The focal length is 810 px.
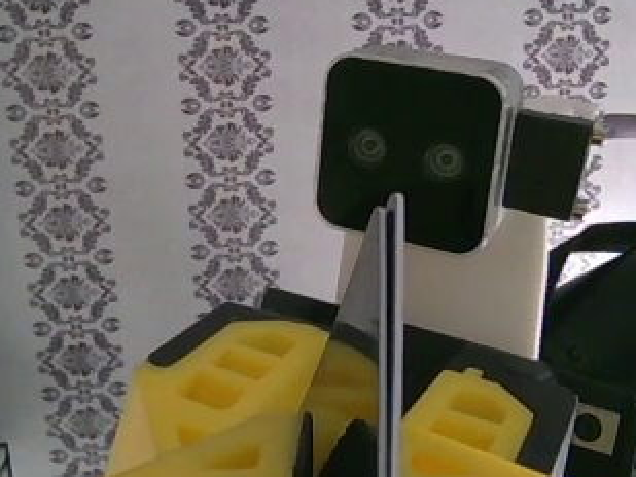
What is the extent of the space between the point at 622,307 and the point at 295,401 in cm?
13.6

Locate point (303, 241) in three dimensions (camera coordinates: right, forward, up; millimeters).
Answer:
(-11, 668, -2)

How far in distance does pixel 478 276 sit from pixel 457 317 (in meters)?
0.011

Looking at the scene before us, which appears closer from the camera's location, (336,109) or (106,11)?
(336,109)

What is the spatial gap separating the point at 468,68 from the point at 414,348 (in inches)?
2.46

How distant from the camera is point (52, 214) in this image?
25.47 inches

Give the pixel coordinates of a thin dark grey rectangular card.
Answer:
(385, 280)

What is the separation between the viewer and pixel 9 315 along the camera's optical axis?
0.673 m

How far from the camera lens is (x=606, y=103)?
25.37 inches

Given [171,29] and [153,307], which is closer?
[171,29]

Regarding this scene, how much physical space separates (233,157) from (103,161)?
0.332 ft

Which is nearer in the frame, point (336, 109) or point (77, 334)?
point (336, 109)

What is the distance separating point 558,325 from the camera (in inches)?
9.77

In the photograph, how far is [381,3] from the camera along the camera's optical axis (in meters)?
0.608

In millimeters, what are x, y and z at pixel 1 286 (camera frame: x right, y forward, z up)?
(-256, 664, -38)

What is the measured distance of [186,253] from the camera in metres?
0.666

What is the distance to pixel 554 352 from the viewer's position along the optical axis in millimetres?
246

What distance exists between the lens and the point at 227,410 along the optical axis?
13.6cm
